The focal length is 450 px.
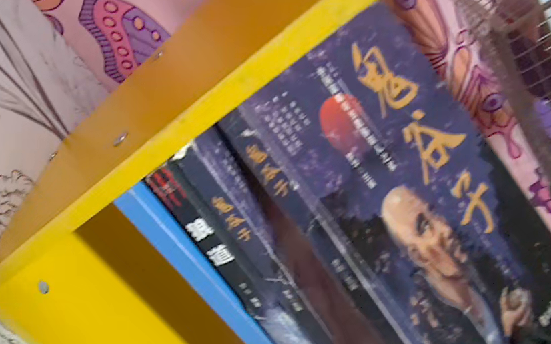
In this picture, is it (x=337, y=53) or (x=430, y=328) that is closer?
(x=430, y=328)

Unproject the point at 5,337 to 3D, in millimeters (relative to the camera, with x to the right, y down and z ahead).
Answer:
(-174, 100, 250)

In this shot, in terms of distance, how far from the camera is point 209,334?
44.9 centimetres

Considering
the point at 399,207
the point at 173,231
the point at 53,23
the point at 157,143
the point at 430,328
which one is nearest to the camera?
the point at 157,143

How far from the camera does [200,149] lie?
0.698ft

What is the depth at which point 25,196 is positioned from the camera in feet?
1.080

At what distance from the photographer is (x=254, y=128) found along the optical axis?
8.77 inches

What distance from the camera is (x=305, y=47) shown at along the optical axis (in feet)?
0.597

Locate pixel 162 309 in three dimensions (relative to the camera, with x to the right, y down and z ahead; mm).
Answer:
(-103, 119, 401)

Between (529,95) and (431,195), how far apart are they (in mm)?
229

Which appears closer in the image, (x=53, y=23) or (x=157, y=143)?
(x=157, y=143)

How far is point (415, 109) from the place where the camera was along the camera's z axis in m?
0.308

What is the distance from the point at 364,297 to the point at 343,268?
0.016 meters

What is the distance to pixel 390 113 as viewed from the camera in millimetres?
292

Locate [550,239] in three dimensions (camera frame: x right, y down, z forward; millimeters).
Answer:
(157, 43, 340)

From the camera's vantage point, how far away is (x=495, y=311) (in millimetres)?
279

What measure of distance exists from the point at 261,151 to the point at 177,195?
44 millimetres

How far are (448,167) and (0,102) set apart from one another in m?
0.339

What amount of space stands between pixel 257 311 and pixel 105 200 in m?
0.101

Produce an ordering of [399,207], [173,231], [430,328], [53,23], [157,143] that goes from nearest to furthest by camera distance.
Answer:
[157,143]
[173,231]
[430,328]
[399,207]
[53,23]

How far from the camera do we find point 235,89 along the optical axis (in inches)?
7.44

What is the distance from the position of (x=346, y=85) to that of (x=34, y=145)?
263 mm

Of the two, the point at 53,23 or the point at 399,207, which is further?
the point at 53,23
